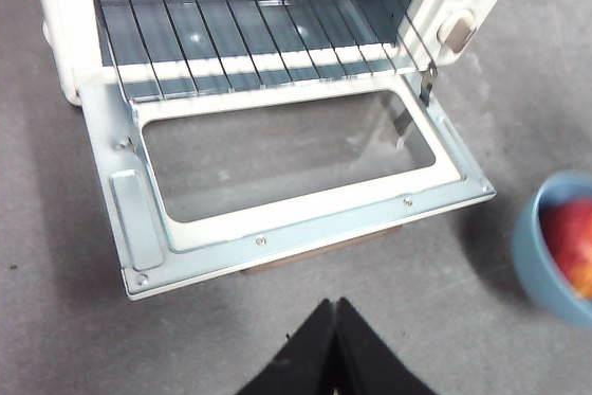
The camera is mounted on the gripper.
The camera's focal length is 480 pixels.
[request] If this image were rotated 180 degrees, which side of the apple would the gripper be on, left or right?
A) left
B) right
[reply] B
[request] Would the right arm have the shorter reach to the apple, if arms stood at the photo's left and right edges?
A) yes
B) no
[reply] A
